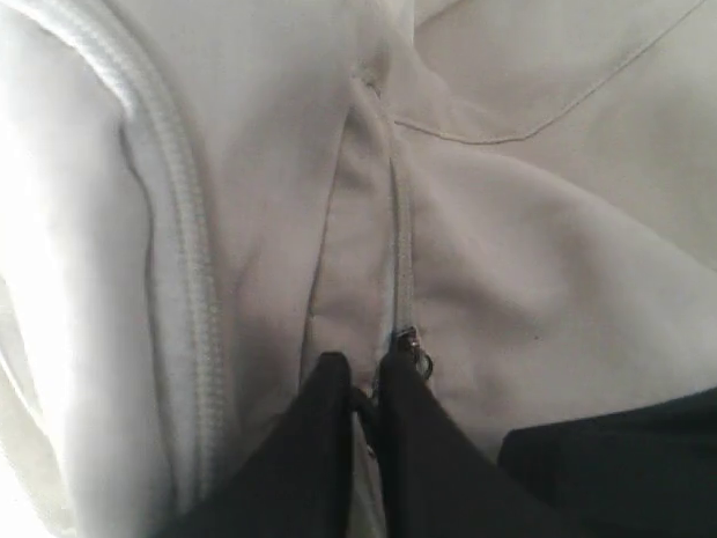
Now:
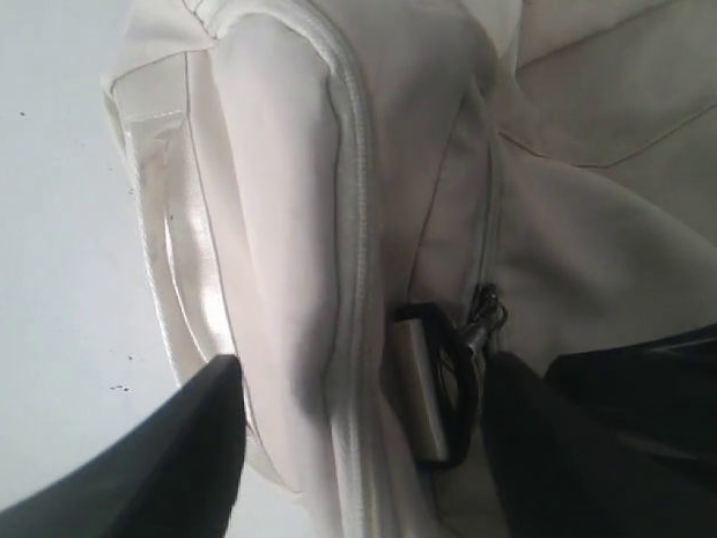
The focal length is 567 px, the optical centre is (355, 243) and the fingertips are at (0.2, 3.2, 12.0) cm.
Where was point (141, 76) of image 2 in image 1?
out of view
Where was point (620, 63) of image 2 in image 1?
[530, 9]
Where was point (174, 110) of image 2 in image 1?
out of view
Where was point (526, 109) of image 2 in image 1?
[430, 86]
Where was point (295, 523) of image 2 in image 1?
out of view
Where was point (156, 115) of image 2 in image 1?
out of view
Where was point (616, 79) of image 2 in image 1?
[528, 29]
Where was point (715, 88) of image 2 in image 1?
[641, 30]
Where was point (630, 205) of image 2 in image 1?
[557, 196]
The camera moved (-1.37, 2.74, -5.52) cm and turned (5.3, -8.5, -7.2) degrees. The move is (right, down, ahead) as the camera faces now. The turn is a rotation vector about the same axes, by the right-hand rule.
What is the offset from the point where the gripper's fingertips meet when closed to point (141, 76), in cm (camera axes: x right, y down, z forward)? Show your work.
In image 1: out of view, so can't triangulate
Estimated depth ≈ 26.2 cm
Right of the camera = (x - centre x) · depth / focal length = (141 - 355) · 26.2 / 567 = -9.9 cm
Down from the camera = (y - centre y) · depth / focal length = (76 - 243) · 26.2 / 567 = -7.7 cm
From the fingertips = (right, down, depth) - fingertips = (-9.9, -7.7, 26.2) - (0.2, 3.2, 12.0) = (-10.1, -10.9, 14.2) cm
Is that point where the fingertips would close? no
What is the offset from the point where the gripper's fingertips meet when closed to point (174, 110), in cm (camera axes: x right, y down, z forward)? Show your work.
In image 1: out of view, so can't triangulate
Estimated depth ≈ 25.7 cm
Right of the camera = (x - centre x) · depth / focal length = (174 - 355) · 25.7 / 567 = -8.2 cm
Down from the camera = (y - centre y) · depth / focal length = (110 - 243) · 25.7 / 567 = -6.0 cm
From the fingertips = (right, down, depth) - fingertips = (-8.2, -6.0, 25.7) - (0.2, 3.2, 12.0) = (-8.4, -9.2, 13.7) cm
Is that point where the fingertips would close? no
